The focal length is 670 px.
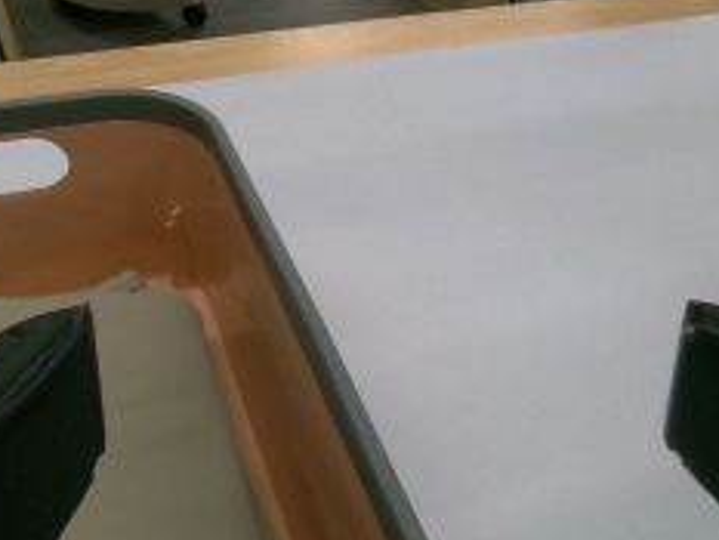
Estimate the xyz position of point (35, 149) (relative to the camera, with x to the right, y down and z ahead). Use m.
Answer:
(-0.176, -0.065, 0.352)

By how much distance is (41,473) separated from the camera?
7.2 centimetres

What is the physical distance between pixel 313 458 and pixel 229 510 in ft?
0.09

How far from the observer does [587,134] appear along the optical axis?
1.379 feet

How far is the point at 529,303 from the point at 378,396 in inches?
3.58

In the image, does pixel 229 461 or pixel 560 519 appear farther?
pixel 560 519

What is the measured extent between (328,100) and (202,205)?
0.19 m

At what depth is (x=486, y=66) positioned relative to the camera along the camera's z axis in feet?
1.54

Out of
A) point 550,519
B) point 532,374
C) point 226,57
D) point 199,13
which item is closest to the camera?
point 550,519

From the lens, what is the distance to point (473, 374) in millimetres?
277

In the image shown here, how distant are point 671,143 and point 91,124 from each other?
0.34m

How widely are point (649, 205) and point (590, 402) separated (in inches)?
5.85

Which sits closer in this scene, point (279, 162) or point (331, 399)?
point (331, 399)

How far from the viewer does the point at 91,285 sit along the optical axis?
27.7cm

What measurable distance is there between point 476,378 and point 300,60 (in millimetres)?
309

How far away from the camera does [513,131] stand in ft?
1.36

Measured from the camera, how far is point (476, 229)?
1.127ft

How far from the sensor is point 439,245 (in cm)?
33.3

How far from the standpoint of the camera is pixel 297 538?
0.683 feet

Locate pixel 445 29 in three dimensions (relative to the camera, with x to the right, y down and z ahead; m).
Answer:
(0.069, -0.195, 0.556)

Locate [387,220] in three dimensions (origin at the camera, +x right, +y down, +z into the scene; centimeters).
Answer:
(1.3, -2.5, 34.2)

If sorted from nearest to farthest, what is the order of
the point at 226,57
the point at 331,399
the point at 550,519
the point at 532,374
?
the point at 331,399
the point at 550,519
the point at 532,374
the point at 226,57

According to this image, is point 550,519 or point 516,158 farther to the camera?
point 516,158
